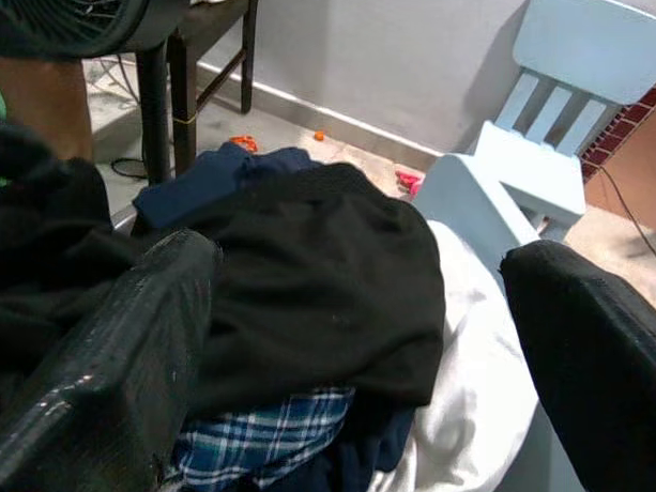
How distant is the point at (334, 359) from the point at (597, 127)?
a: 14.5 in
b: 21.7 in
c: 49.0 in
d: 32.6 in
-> c
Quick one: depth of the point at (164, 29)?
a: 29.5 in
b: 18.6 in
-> b
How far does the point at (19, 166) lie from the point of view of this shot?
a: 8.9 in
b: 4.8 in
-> a
